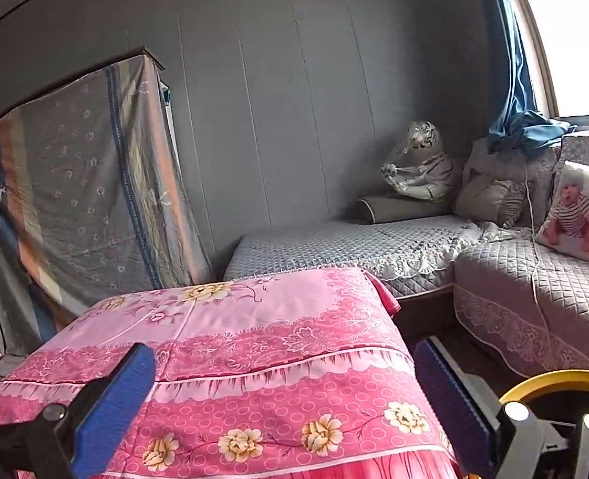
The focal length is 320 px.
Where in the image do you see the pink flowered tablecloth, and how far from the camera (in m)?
(262, 369), 0.410 m

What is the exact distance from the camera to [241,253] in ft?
5.168

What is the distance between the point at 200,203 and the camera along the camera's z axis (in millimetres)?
2053

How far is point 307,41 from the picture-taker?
1.910m

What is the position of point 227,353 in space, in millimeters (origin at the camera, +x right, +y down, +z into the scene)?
(-103, 174, 468)

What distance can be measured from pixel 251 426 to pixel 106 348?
0.371m

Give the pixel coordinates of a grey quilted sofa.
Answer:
[588, 295]

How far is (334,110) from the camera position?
2.025m

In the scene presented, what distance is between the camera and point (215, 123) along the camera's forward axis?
6.446 feet

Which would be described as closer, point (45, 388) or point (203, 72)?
point (45, 388)

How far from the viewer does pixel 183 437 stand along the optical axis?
0.930ft

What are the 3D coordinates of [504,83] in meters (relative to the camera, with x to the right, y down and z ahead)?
(1.218, -0.911, 1.418)

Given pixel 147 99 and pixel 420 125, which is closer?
pixel 147 99

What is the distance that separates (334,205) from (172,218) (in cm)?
107.3

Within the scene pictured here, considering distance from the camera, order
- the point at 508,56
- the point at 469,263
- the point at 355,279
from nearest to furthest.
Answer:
the point at 355,279
the point at 469,263
the point at 508,56

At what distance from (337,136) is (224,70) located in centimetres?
87.6

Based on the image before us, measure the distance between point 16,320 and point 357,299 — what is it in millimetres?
2221

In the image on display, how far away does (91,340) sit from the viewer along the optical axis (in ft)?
1.780

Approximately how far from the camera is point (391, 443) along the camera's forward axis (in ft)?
0.800
